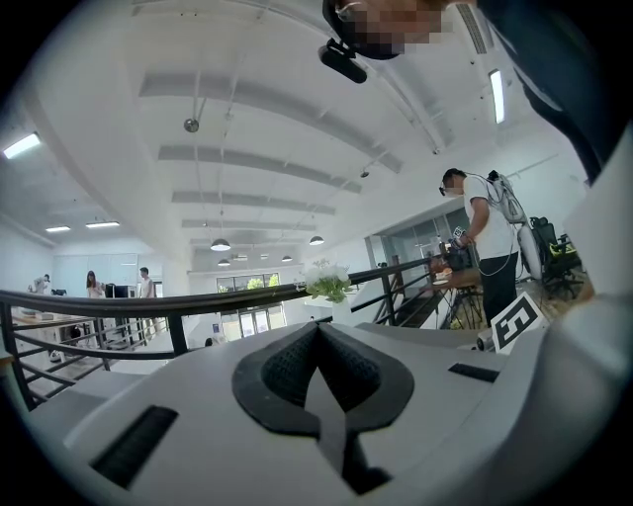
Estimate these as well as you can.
camera depth of point (x=331, y=171): 3.79 m
greater camera distance (point (x=373, y=241), point (x=256, y=321)): point (x=256, y=321)
more distant of point (x=369, y=150) / point (x=271, y=221): point (x=271, y=221)
point (x=299, y=204) camera distance: 5.11 m
distance from camera to point (x=448, y=229): 4.18 m
distance from point (x=369, y=150) to point (x=373, y=241): 3.36 m
